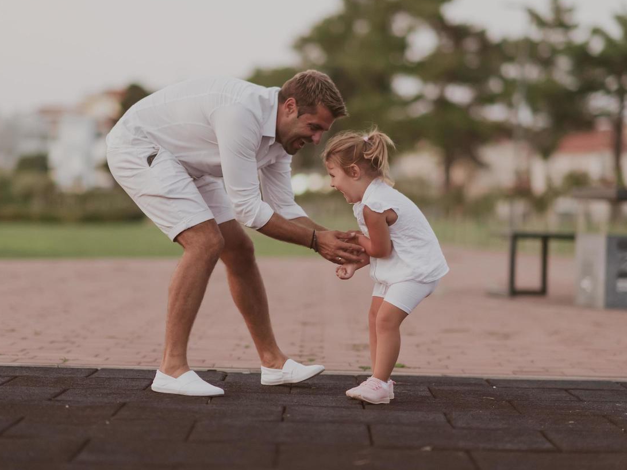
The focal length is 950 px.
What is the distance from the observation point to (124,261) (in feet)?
55.0

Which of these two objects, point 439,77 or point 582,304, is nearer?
point 582,304

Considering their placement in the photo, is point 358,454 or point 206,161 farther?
point 206,161

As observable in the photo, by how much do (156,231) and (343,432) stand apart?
32.5 meters

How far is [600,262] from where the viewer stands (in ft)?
32.2

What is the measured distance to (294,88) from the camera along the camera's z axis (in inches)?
165

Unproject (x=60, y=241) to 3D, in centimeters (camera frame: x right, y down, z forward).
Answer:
(-703, 17, 2610)

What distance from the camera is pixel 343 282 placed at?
517 inches

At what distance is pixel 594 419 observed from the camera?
3.93 metres

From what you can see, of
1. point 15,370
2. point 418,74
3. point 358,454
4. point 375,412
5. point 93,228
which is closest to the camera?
point 358,454

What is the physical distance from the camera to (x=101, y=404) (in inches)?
154

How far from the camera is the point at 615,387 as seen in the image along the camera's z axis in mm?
4832

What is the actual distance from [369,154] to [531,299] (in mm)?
7096

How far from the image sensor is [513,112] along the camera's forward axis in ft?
155

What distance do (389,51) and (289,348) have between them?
43118mm

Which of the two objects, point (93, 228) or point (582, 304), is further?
point (93, 228)

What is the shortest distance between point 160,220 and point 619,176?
8241mm

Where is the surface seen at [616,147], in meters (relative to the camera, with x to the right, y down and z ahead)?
(14.00, -4.02, 44.03)

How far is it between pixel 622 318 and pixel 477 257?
1334cm

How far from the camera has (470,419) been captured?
3.83 meters

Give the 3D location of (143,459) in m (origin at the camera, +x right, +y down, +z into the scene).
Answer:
(-0.54, 0.72, 3.00)

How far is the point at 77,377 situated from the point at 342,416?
1481mm

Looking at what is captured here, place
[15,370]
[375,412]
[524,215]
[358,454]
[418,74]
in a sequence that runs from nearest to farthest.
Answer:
[358,454], [375,412], [15,370], [524,215], [418,74]
